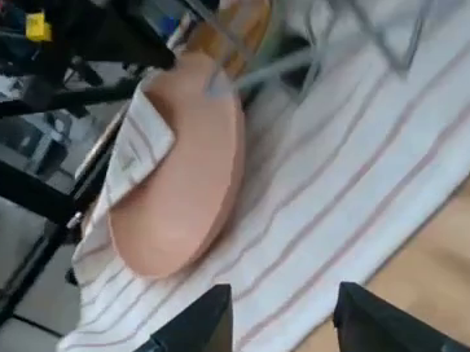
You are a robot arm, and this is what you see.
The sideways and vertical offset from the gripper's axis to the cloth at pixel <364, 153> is 6.1 cm right and 0.6 cm up.
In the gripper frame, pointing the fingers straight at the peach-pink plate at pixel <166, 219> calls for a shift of 8.8 cm left and 7.1 cm down.
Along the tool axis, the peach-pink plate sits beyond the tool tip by 26.6 cm.
